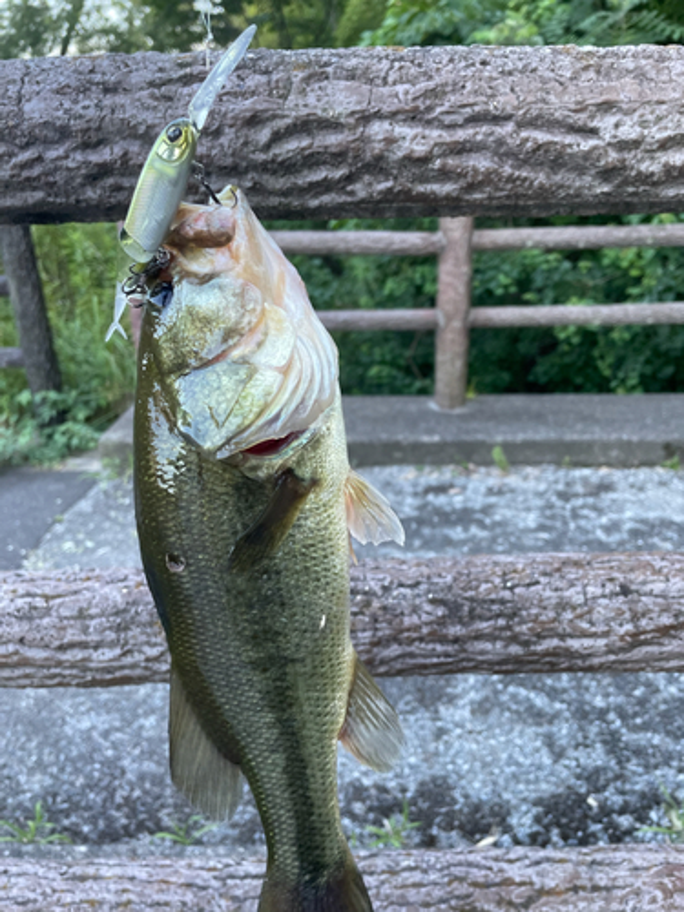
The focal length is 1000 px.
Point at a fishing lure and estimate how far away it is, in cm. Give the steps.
Position in the image: (168, 179)
Edges: (106, 340), (252, 26)
Span in the image = √((252 - 106)² + (340 - 26)²) = 346 px
Actual span ≈ 13.5 cm
Depth = focal length · actual span / span in the image = 1000 · 13.5 / 346 = 39.0 cm
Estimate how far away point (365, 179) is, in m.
0.533
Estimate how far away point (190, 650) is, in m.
0.495
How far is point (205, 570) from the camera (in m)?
0.475
